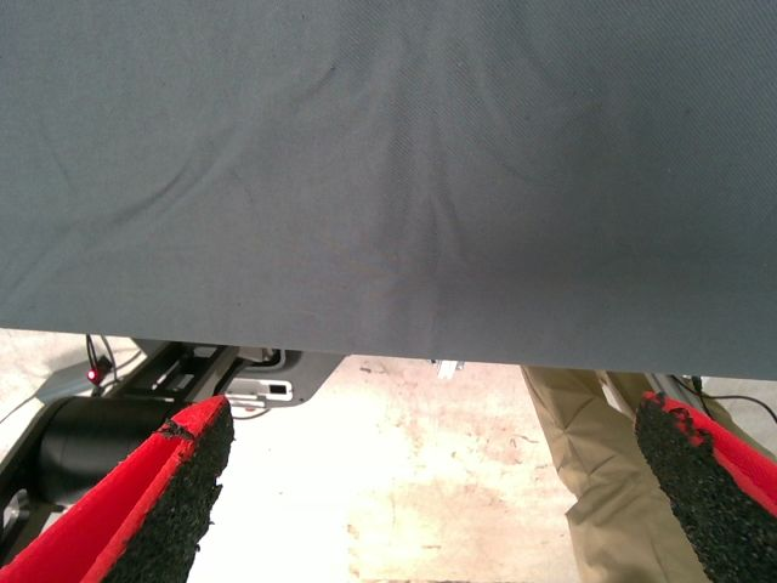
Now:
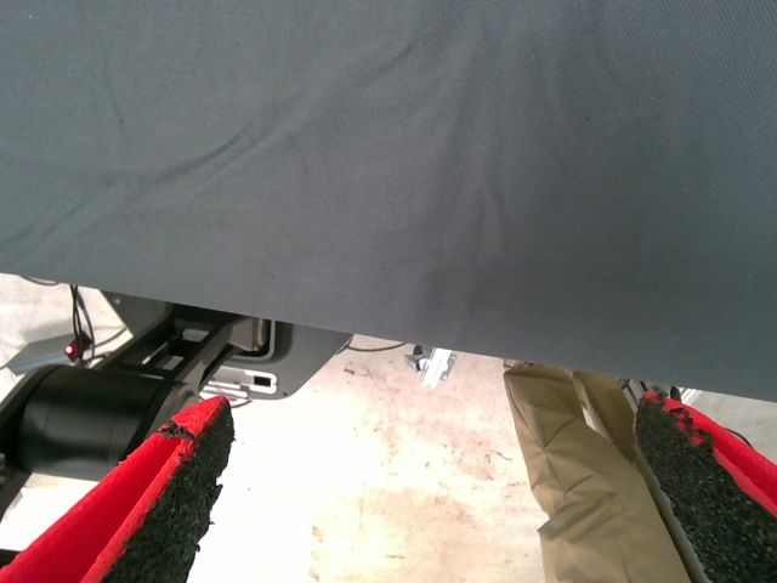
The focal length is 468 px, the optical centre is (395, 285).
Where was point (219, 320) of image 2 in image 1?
hidden
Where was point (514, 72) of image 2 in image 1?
[443, 80]
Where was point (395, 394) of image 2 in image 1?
[413, 387]
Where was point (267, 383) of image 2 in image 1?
[283, 390]
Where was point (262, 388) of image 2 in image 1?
[279, 395]
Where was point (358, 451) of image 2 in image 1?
[384, 447]
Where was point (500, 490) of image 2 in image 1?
[529, 473]
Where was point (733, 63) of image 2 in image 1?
[669, 46]
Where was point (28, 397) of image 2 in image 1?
[44, 431]
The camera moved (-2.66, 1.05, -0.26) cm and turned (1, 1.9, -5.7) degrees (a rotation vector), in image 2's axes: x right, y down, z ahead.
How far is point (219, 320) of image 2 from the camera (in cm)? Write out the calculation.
Same point in image 1: hidden, so can't triangulate
Depth ≈ 81.5 cm
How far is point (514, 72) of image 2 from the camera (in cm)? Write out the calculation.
Same point in image 1: (443, 80)
Lens distortion: small
Without the rotation = (443, 80) rotated by (-1, -1.9, 5.7) degrees = (447, 95)
Parallax in x = 447 - 514 = -67 px
Pixels from centre = 447 - 395 = 52 px
Depth = (focal length * move right - pixels from centre * move ahead) / parallax = (468 * (-2.66) - 52 * (-0.26)) / (-67) = (-1244.88 - (-13.52)) / (-67) = -1231.36 / (-67) = 18.4 cm
